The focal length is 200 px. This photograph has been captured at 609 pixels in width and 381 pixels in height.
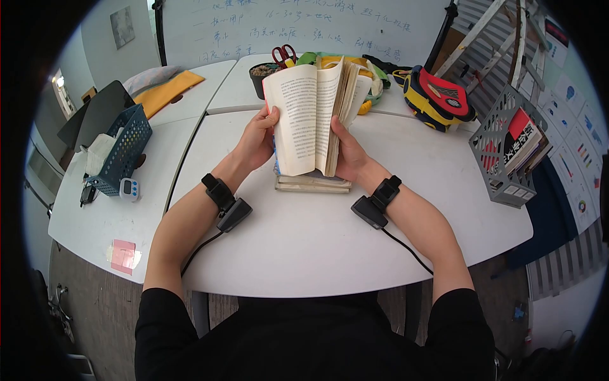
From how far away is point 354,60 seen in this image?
0.550 meters

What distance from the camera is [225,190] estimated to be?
0.309 m

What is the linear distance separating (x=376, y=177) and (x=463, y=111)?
0.460 metres

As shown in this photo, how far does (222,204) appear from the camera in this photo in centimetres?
31.3

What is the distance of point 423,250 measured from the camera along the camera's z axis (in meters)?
0.315

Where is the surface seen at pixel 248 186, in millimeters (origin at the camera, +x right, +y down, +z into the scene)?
(-146, -27, 391)

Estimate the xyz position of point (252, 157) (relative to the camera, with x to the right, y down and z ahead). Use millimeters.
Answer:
(-119, -75, 332)

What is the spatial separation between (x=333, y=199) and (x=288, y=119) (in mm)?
177

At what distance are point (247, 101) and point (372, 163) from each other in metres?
0.427

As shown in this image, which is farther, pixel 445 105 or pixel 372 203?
pixel 445 105

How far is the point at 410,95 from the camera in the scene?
1.750ft

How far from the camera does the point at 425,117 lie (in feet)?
1.745

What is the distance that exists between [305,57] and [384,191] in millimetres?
580

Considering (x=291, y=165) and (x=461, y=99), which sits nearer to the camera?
(x=291, y=165)

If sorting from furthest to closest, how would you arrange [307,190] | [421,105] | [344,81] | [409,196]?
[421,105] → [307,190] → [409,196] → [344,81]

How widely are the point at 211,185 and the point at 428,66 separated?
1196 mm

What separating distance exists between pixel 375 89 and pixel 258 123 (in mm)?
438

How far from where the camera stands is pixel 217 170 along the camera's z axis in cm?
30.9

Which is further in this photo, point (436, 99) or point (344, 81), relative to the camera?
point (436, 99)

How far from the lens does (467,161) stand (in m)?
0.501

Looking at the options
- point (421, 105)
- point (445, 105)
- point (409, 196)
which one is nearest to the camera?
point (409, 196)

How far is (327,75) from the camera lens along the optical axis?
339mm

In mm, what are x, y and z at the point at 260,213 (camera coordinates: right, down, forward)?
(-112, 29, 365)
